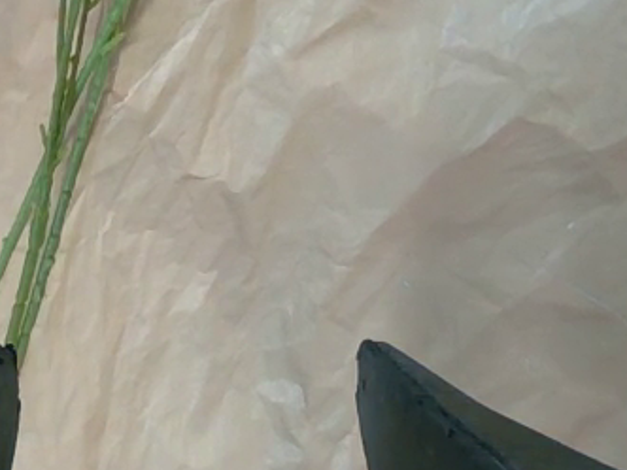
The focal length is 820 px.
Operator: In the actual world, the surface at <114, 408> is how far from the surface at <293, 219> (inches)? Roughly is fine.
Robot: 4 in
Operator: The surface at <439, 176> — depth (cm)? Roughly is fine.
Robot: 29 cm
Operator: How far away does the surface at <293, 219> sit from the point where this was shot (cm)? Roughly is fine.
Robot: 31 cm
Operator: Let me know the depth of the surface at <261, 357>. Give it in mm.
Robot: 300 mm
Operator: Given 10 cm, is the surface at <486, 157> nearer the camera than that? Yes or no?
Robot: no
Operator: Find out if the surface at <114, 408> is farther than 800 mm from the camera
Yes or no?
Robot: no
